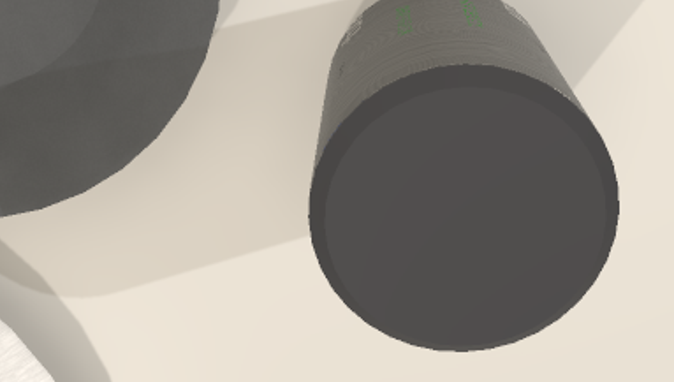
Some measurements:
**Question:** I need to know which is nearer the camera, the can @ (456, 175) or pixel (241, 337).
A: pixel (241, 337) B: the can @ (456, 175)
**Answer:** B

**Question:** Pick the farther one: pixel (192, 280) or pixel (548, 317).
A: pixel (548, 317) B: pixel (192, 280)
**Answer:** B

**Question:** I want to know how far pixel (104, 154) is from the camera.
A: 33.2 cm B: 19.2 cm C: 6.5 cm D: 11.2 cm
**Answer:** A

